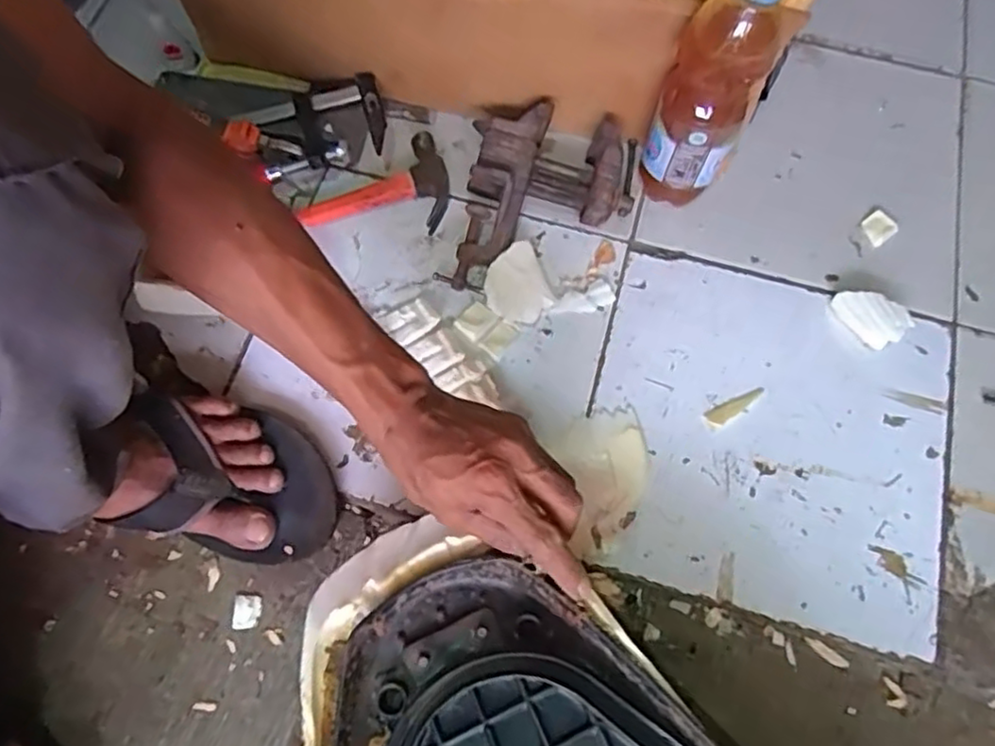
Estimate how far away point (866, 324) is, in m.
0.58
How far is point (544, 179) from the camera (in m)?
0.57
